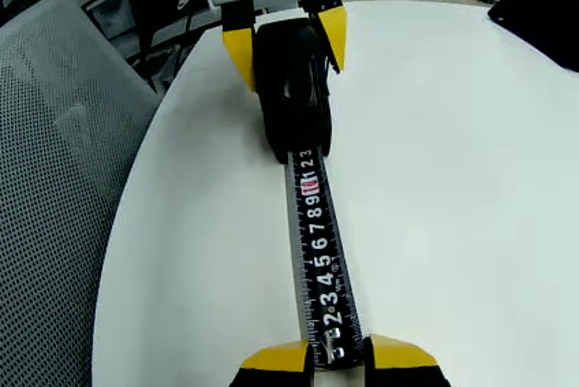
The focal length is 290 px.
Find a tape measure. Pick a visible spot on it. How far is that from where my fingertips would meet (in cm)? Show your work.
Where the fingertips would meet: at (339, 336), depth ~ 12.5 cm
Tape measure: at (329, 319), depth ~ 12.4 cm
Forward = object depth - fingertip depth = 12.4 - 12.5 = -0.1 cm
Right of the fingertips ~ -0.4 cm
Down from the fingertips ~ -1.0 cm
Straight-line distance = sqrt(forward**2 + right**2 + down**2) = sqrt((-0.1)**2 + (-0.4)**2 + (-1.0)**2) = 1.1 cm
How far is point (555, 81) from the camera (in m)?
0.27
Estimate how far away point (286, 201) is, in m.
0.18
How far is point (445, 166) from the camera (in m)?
0.19
